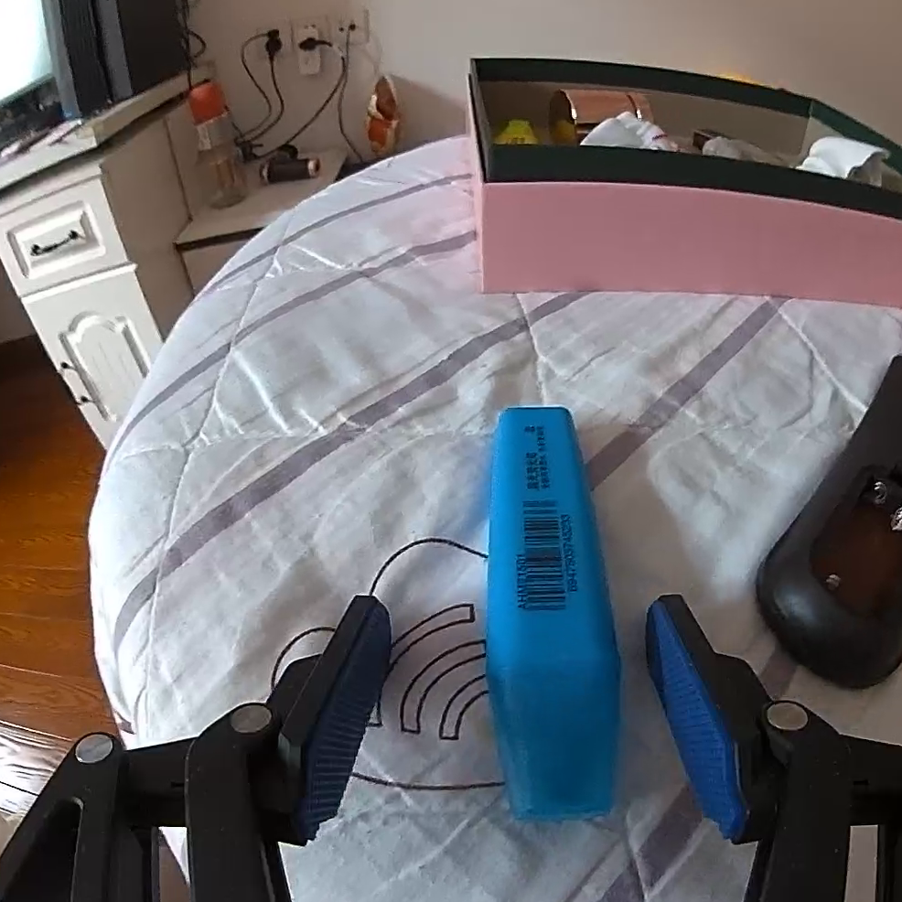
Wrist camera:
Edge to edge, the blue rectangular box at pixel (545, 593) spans 2.3 centimetres.
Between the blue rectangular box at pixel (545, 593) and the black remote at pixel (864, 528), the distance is 9.0 centimetres.
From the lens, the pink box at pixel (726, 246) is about 20.0 centimetres away.
